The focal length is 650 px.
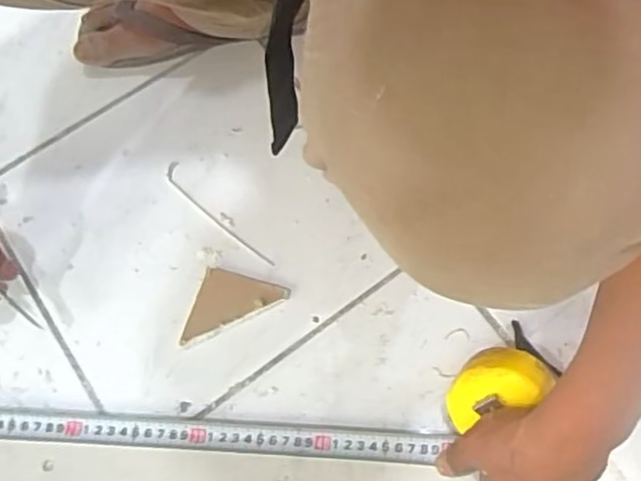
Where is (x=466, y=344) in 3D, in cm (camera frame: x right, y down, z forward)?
(12.3, 8.6, 53.0)

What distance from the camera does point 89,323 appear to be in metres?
0.572

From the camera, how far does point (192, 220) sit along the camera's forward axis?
23.27 inches

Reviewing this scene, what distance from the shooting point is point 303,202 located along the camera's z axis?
23.14 inches

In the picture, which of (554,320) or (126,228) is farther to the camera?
(126,228)

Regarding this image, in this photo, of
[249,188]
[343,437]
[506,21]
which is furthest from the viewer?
[249,188]

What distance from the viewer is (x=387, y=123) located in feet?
0.644

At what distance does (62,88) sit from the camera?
64.9cm

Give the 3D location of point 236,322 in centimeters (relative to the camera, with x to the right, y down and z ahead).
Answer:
(-6.7, 6.7, 55.0)

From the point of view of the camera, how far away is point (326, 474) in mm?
500

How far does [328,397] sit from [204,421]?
9.9cm

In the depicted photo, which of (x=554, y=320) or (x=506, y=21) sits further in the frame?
(x=554, y=320)

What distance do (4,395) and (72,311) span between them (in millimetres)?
82

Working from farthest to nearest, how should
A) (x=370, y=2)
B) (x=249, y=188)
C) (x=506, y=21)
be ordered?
(x=249, y=188) → (x=370, y=2) → (x=506, y=21)

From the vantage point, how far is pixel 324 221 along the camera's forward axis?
582 mm

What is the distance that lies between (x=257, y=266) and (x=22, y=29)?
0.351 m

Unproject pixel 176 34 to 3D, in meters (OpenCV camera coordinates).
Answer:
(-0.131, -0.192, 0.617)

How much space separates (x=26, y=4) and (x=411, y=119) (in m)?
0.334

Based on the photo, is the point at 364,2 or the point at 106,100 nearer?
the point at 364,2

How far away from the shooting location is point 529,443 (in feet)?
1.284

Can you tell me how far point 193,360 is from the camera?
1.808ft

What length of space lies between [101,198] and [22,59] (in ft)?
0.585

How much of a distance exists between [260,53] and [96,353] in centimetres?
31.7
